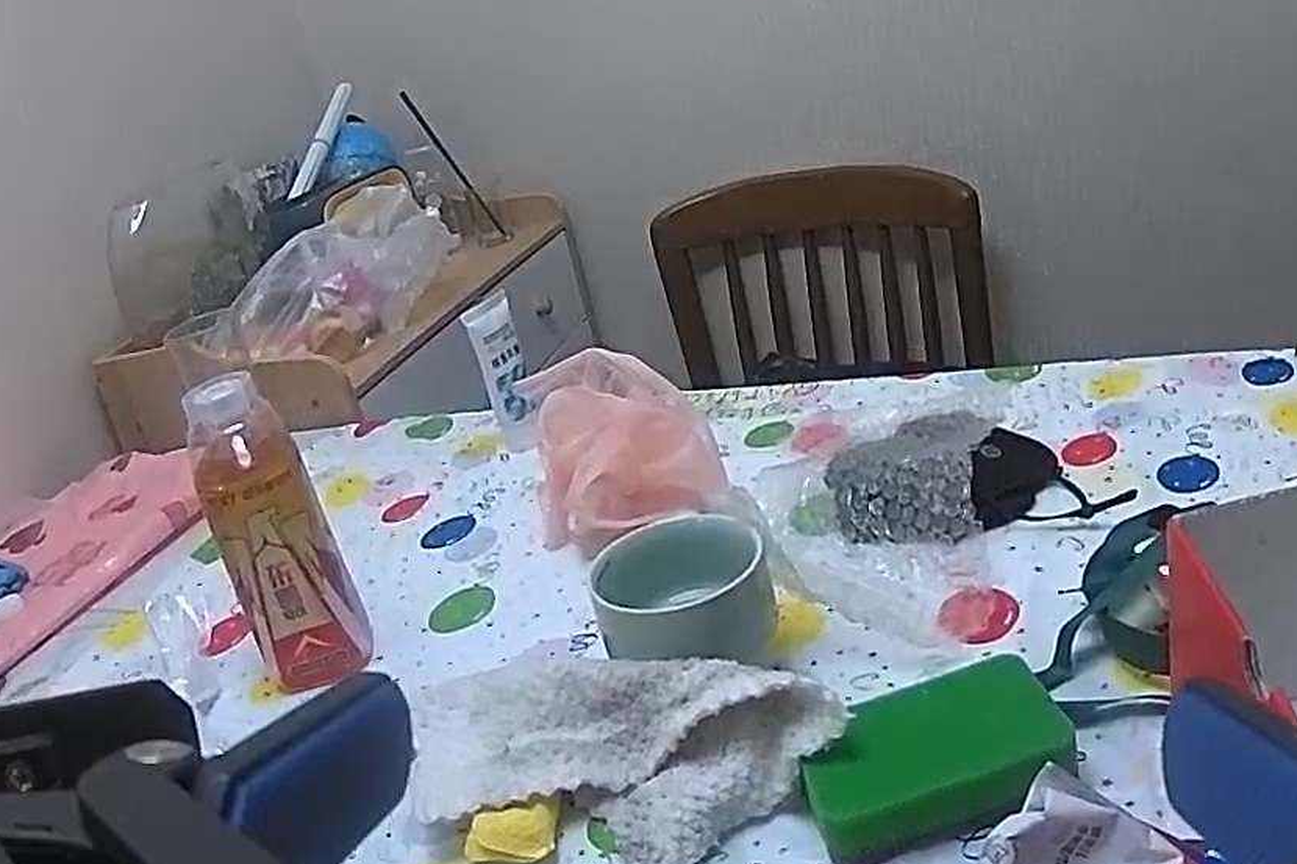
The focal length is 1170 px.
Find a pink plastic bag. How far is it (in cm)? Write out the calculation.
Pixel: (630, 453)
Edge pixels: (543, 471), (695, 410)
Size in the image = sqrt((695 - 543)^2 + (471 - 410)^2) = 164 px
Actual size ≈ 9.9 cm
Depth = focal length * actual size / size in the image = 1170 * 9.9 / 164 = 70.6 cm
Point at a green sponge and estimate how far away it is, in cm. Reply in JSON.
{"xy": [943, 756], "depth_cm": 43.7}
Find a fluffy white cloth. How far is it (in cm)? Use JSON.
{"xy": [691, 750], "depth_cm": 47.9}
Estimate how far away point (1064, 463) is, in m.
0.696
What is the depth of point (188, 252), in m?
1.149
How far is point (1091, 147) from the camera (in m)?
1.381
